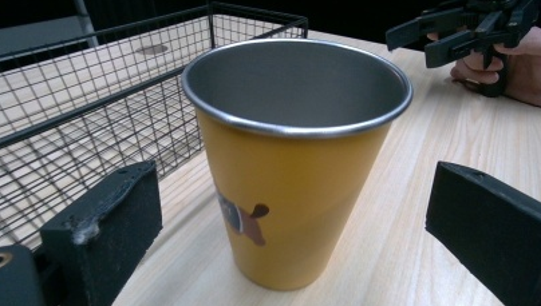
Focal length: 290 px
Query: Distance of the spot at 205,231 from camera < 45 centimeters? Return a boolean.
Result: true
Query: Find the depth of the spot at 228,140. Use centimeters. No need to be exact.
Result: about 9 centimeters
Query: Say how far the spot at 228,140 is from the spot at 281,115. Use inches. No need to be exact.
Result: about 3 inches
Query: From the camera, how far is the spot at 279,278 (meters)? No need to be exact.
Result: about 0.15 meters
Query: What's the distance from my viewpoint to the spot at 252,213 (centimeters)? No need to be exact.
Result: about 11 centimeters
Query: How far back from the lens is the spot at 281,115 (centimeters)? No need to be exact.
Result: about 16 centimeters
